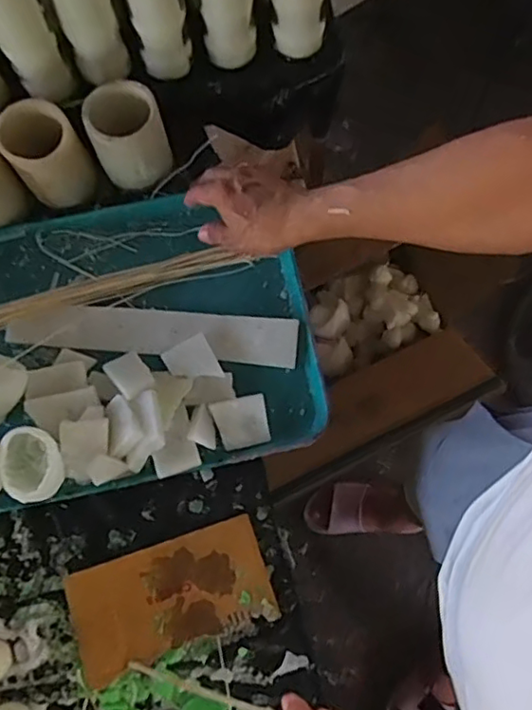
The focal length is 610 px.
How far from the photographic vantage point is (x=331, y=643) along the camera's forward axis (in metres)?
1.342

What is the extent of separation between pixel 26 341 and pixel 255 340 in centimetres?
28.5

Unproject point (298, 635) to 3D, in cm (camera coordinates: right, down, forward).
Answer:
(3.6, 31.9, 67.5)

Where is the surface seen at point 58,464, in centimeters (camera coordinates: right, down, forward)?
(-23.2, 12.3, 67.5)

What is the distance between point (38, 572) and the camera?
702mm

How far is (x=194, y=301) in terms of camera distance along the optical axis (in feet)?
2.536

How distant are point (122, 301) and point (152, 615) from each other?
37.5 centimetres

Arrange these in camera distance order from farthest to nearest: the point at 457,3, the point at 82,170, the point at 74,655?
1. the point at 457,3
2. the point at 82,170
3. the point at 74,655

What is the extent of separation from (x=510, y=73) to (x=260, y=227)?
1652mm

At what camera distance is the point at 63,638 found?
679 millimetres

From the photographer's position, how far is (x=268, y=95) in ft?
2.782

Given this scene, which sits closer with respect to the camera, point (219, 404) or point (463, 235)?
point (463, 235)

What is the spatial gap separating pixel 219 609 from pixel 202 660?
0.057 meters

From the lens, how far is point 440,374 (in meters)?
0.998

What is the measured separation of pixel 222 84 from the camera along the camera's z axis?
0.829 m

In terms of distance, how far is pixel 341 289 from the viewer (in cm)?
109.0

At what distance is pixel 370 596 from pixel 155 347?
91.1 cm

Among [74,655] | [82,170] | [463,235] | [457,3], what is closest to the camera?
[463,235]

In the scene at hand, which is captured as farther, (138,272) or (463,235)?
(138,272)

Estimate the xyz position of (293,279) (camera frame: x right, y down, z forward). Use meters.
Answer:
(0.034, -0.093, 0.763)

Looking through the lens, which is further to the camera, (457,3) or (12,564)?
(457,3)

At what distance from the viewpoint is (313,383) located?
0.720 meters

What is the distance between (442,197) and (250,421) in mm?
341
